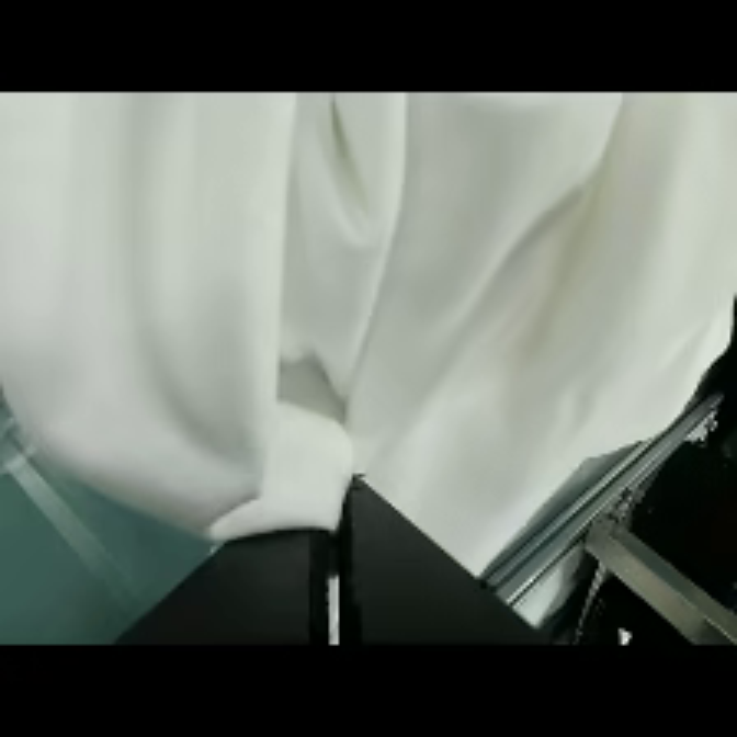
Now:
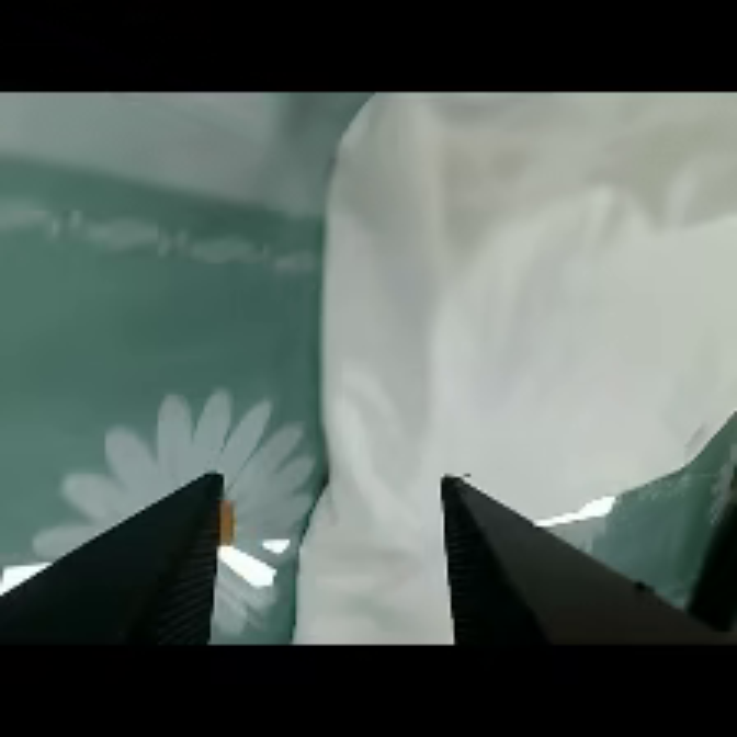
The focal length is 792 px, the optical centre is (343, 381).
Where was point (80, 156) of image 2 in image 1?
out of view
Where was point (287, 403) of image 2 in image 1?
out of view
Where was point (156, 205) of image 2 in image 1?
out of view
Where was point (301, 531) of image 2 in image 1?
out of view
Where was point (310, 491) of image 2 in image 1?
out of view
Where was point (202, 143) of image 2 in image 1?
out of view
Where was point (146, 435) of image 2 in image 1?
out of view
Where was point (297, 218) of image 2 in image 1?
out of view
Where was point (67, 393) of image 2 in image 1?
out of view
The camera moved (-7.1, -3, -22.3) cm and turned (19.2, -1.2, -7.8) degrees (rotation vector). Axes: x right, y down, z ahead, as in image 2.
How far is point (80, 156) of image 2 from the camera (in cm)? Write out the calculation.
Match in image 1: out of view, so can't triangulate
Depth by eye ≈ 23.7 cm
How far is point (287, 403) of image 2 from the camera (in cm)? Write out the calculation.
Match in image 1: out of view, so can't triangulate
Depth by eye ≈ 31.8 cm
